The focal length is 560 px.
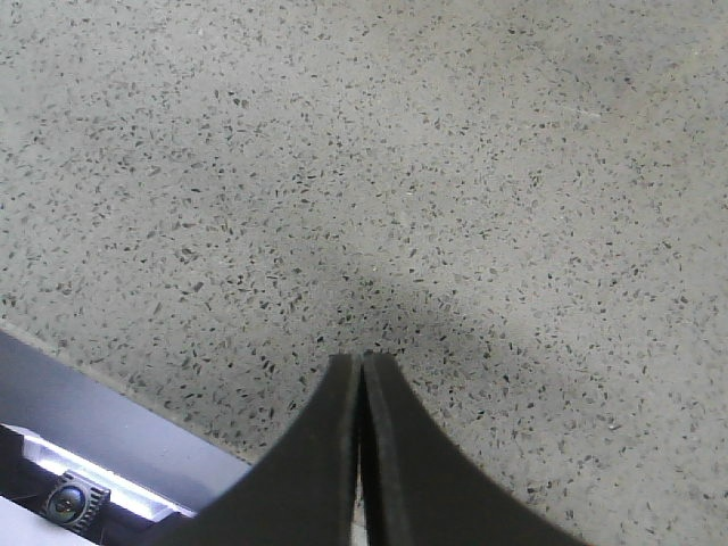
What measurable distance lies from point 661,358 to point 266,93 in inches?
7.46

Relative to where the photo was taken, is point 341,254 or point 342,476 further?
point 341,254

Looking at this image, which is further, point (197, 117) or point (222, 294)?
point (197, 117)

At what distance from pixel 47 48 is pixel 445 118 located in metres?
0.164

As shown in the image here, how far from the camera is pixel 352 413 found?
0.087 m

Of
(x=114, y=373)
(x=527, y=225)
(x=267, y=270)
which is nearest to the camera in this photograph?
(x=114, y=373)

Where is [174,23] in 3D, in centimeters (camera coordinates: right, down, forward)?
(-7.8, -10.0, 23.8)

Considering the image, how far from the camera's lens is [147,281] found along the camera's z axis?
0.650 feet

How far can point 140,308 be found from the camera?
0.195 meters

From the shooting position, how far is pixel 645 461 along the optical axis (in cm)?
20.3

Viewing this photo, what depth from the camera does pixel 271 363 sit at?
0.195 m

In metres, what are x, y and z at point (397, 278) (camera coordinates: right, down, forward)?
(0.014, 0.007, 0.214)

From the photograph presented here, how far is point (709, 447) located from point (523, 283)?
0.291 feet

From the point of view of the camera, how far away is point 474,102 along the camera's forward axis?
0.820ft

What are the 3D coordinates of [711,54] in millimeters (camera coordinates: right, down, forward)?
(177, -104, 285)

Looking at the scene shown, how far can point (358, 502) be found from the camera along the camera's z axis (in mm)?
103

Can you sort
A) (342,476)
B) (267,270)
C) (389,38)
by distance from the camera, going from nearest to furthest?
(342,476), (267,270), (389,38)

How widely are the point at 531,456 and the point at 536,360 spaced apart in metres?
0.035

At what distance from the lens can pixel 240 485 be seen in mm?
70

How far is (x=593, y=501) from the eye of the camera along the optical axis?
0.195 meters

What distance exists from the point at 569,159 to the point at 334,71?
0.109 m

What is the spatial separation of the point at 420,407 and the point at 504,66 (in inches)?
8.38

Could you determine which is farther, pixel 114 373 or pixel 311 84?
pixel 311 84
